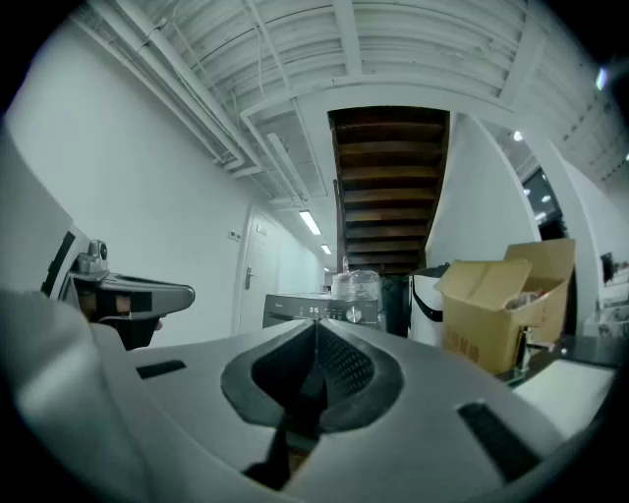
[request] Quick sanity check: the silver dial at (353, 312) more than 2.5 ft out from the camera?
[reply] No.
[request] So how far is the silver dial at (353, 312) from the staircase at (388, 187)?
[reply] 5.4 ft.
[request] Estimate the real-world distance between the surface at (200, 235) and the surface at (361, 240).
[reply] 6.9 ft.
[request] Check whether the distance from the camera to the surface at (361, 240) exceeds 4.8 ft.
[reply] Yes.
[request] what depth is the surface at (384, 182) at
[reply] 5.1 ft.
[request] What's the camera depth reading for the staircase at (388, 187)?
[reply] 5.3 ft.
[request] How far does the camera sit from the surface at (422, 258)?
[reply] 7.0 ft.
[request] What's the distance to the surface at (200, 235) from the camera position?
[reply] 4.3 ft.
